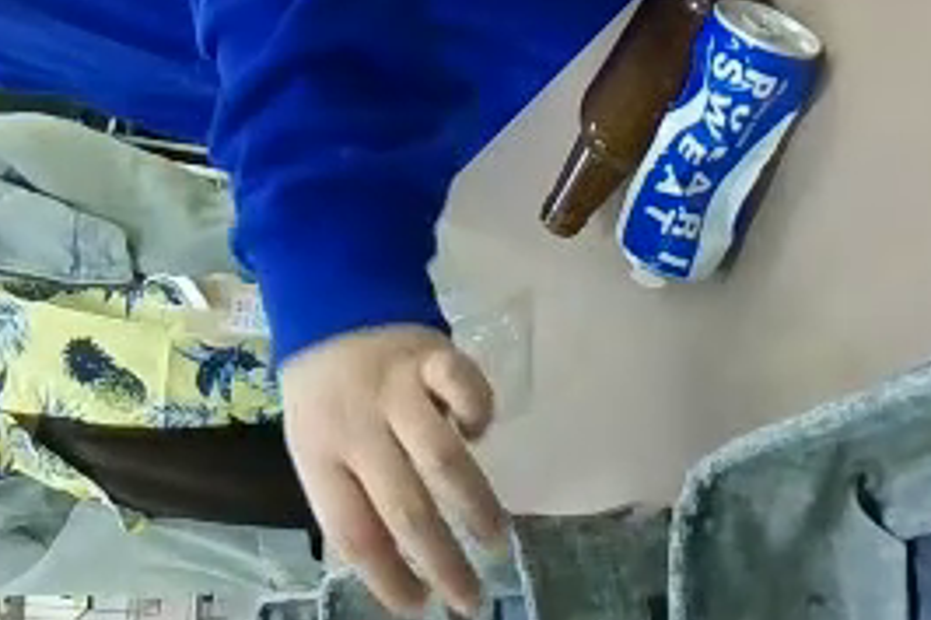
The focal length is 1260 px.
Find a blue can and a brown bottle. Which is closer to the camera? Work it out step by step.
Blue can: at (757, 61), depth ≈ 53.0 cm
Brown bottle: at (631, 92), depth ≈ 61.8 cm
Depths: 53.0 < 61.8
Closer: blue can
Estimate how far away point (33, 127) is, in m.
1.271
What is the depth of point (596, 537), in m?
0.552
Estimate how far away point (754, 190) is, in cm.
58.9
